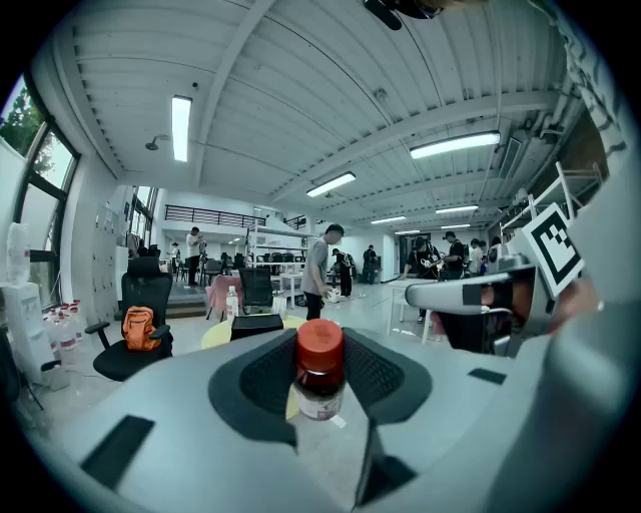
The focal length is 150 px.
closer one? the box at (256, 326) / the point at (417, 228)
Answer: the box at (256, 326)
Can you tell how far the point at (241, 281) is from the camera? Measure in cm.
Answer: approximately 209.6 cm
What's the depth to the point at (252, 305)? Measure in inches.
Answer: approximately 82.4 in
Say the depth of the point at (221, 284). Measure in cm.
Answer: approximately 202.0 cm
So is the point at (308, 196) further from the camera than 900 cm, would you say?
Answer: no
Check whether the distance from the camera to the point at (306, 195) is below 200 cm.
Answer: no
